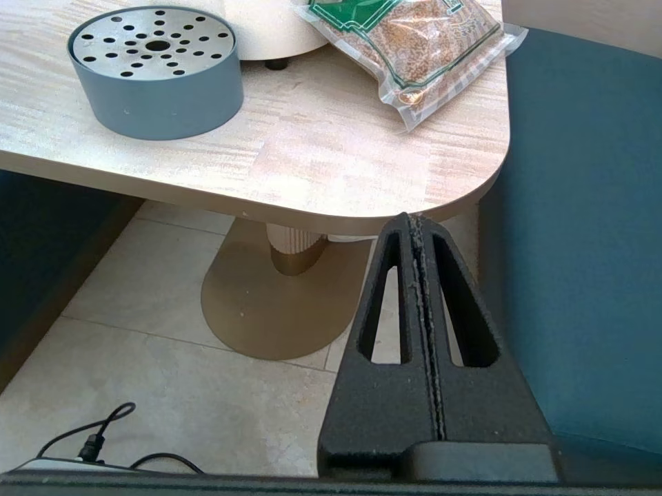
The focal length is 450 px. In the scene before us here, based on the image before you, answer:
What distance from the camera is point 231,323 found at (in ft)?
3.48

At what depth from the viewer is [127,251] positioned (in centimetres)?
116.2

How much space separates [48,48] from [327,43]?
0.26m

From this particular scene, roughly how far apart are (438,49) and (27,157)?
0.33 m

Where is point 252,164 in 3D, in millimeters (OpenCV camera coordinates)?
(-58, -62, 338)

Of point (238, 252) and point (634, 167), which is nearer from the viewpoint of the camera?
point (634, 167)

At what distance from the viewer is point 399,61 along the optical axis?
1.190 feet

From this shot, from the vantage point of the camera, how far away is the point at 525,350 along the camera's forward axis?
57.2 cm

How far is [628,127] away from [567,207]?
0.31 m

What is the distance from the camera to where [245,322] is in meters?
1.06

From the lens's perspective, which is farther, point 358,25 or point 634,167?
point 634,167

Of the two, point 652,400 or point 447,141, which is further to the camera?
point 652,400

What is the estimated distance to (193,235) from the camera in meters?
1.20

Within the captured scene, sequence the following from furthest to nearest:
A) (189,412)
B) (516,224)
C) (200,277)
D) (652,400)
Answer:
(200,277) > (189,412) > (516,224) > (652,400)

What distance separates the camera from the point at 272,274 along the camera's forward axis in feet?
3.78

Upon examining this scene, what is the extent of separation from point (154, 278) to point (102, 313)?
0.434 ft

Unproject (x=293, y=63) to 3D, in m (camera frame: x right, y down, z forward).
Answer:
(-0.035, -0.180, 0.435)

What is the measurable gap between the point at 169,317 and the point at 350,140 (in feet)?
2.71

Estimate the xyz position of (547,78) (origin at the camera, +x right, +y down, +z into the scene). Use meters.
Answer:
(0.494, -0.388, 0.963)

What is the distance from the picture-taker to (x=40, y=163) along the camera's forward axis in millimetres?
341

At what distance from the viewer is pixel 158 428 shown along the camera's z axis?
895 mm

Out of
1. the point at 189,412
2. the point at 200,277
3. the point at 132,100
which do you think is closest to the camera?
the point at 132,100

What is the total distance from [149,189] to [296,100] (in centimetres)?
14.7
